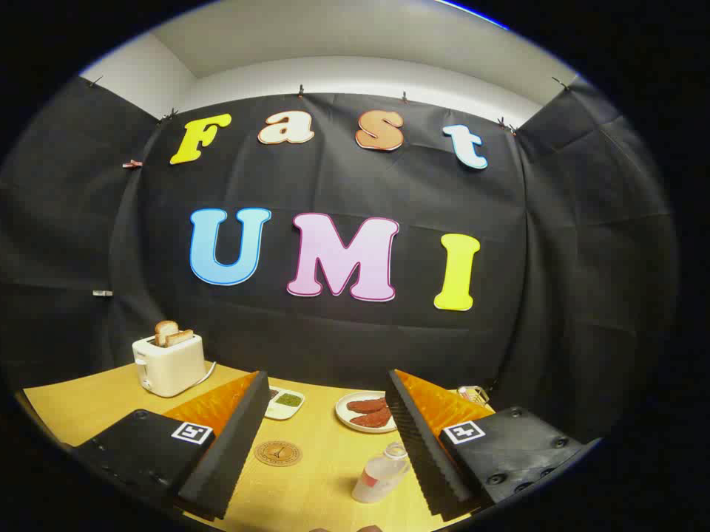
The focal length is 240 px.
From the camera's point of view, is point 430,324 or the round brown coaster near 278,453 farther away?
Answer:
point 430,324
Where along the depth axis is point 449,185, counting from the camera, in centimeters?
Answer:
80.7
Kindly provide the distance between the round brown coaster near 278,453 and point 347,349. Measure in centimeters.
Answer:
45.5
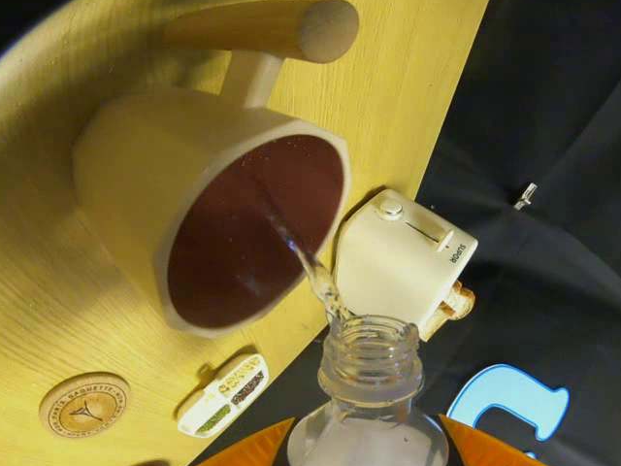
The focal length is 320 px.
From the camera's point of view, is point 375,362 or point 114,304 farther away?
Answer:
point 114,304
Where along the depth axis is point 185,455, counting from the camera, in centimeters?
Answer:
35.7
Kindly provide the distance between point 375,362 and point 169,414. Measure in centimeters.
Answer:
33.1
